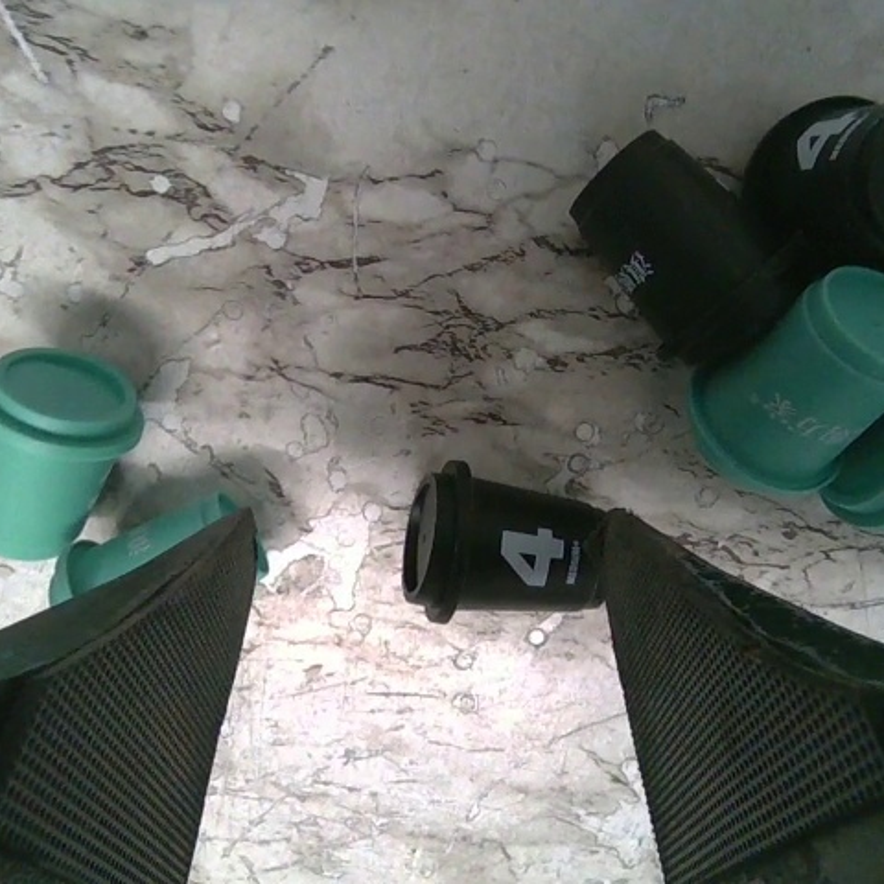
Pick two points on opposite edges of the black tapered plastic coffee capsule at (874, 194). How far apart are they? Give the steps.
Real span ~ 2.8 cm
Endpoints: (873, 265), (876, 103)
Span in pixels = sqrt((876 - 873)**2 + (265 - 103)**2) = 162 px
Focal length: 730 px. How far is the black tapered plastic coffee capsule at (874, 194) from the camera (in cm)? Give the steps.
Distance = focal length * real span / span in pixels = 730 * 2.8 / 162 = 12.6 cm
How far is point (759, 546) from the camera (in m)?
0.181
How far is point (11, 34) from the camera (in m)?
0.164
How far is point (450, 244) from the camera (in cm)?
16.9
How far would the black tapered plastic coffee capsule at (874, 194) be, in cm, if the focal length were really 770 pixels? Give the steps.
Distance = focal length * real span / span in pixels = 770 * 2.8 / 162 = 13.3 cm
